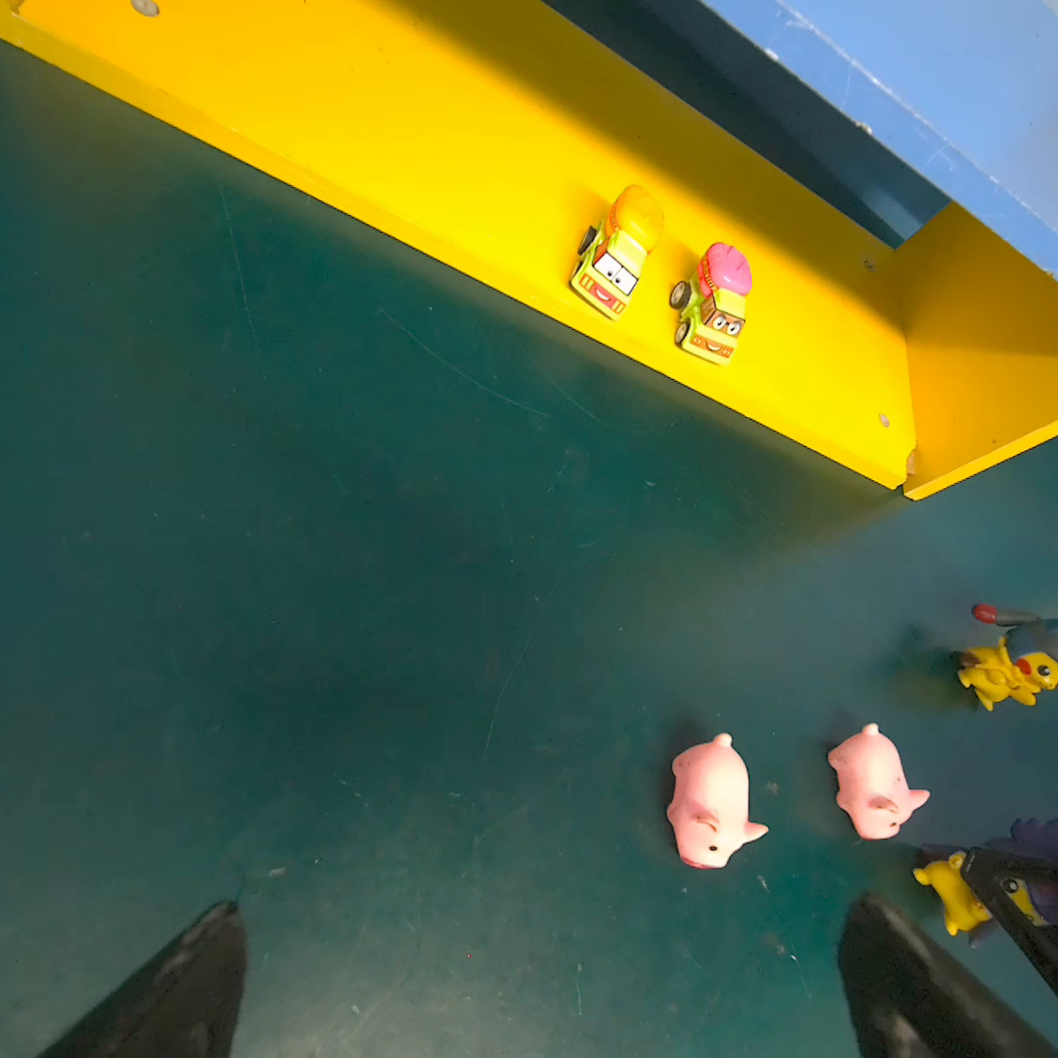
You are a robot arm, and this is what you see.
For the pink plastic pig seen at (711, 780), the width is 3 centimeters.
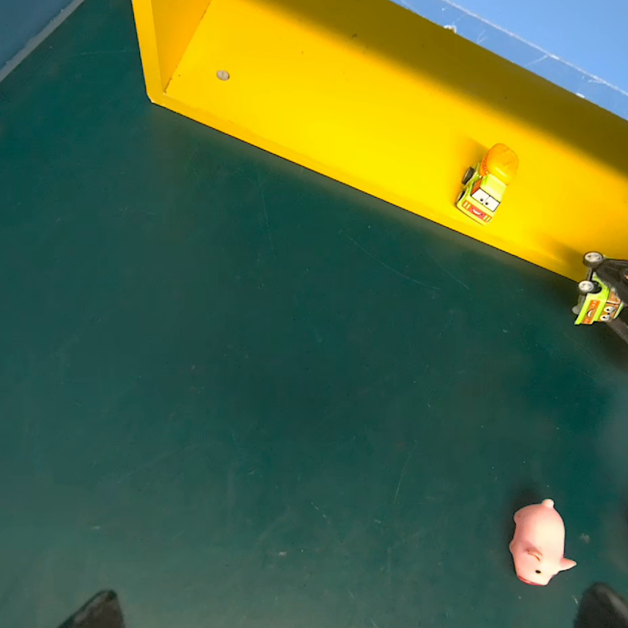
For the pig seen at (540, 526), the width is 3 centimeters.
